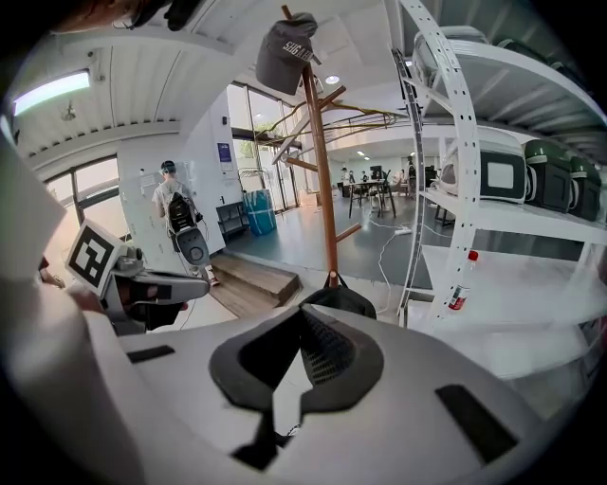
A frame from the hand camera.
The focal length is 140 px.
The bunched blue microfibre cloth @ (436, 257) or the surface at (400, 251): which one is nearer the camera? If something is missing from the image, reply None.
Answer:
None
Now determine: the surface at (278, 193) or the surface at (242, 137), which is farther from the camera?
Answer:
surface at (278, 193)
Check whether the camera can see a coat rack.
Answer:
yes
